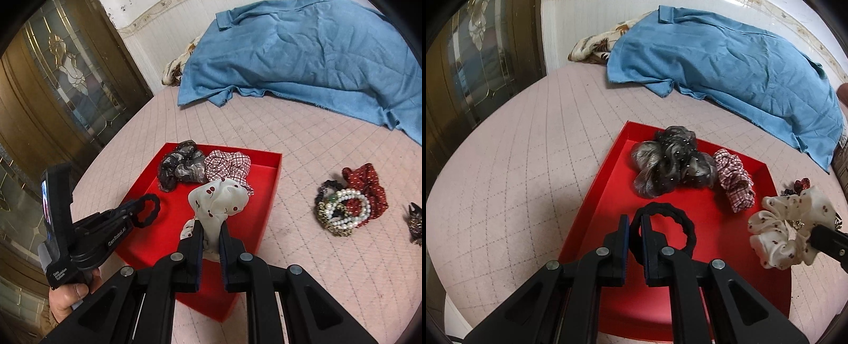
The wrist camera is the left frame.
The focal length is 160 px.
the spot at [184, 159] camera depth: 258mm.
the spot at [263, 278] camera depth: 61mm.
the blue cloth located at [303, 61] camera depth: 280mm.
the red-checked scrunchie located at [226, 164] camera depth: 245mm.
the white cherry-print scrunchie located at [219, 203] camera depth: 123mm.
